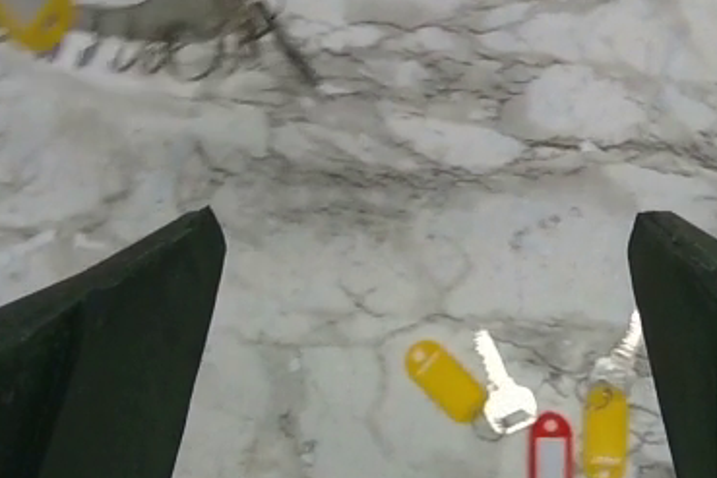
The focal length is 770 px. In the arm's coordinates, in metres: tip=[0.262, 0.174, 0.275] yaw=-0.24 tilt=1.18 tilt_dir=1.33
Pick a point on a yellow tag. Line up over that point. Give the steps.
Yellow tag: pixel (603, 455)
Spot straight below the gripper: (429, 311)
Error right in the picture: about 0.087 m
Error up in the picture: about -0.071 m
Picture right, in the arm's axes = (cos(yaw), sin(yaw)) = (cos(-0.24), sin(-0.24)) = (0.971, -0.238)
Picture up, in the arm's axes = (-sin(yaw), cos(yaw)) = (0.238, 0.971)
Move = error right * picture right + error up * picture up = 0.087 * (0.971, -0.238) + (-0.071) * (0.238, 0.971) = (0.068, -0.090) m
Target = tip + move = (0.262, 0.174) + (0.068, -0.090) = (0.330, 0.084) m
Length of the move = sqrt(0.068^2 + (-0.090)^2) = 0.113 m
Lined up to begin with (within 0.02 m)? 0.113 >= 0.02, so no
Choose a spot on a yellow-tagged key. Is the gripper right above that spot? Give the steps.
Yellow-tagged key: pixel (436, 370)
Spot straight below the gripper: (429, 311)
Error right in the picture: about 0.004 m
Error up in the picture: about -0.029 m
Picture right, in the arm's axes = (cos(yaw), sin(yaw)) = (cos(-0.24), sin(-0.24)) = (0.971, -0.238)
Picture up, in the arm's axes = (-sin(yaw), cos(yaw)) = (0.238, 0.971)
Move = error right * picture right + error up * picture up = 0.004 * (0.971, -0.238) + (-0.029) * (0.238, 0.971) = (-0.003, -0.029) m
Target = tip + move = (0.262, 0.174) + (-0.003, -0.029) = (0.259, 0.145) m
Length of the move = sqrt((-0.003)^2 + (-0.029)^2) = 0.029 m
Lined up (within 0.02 m)? 0.029 >= 0.02, so no
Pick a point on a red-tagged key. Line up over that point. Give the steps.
Red-tagged key: pixel (553, 432)
Spot straight below the gripper: (429, 311)
Error right in the picture: about 0.062 m
Error up in the picture: about -0.060 m
Picture right, in the arm's axes = (cos(yaw), sin(yaw)) = (cos(-0.24), sin(-0.24)) = (0.971, -0.238)
Picture up, in the arm's axes = (-sin(yaw), cos(yaw)) = (0.238, 0.971)
Move = error right * picture right + error up * picture up = 0.062 * (0.971, -0.238) + (-0.060) * (0.238, 0.971) = (0.046, -0.073) m
Target = tip + move = (0.262, 0.174) + (0.046, -0.073) = (0.308, 0.101) m
Length of the move = sqrt(0.046^2 + (-0.073)^2) = 0.086 m
Lined up to begin with (within 0.02 m)? 0.086 >= 0.02, so no
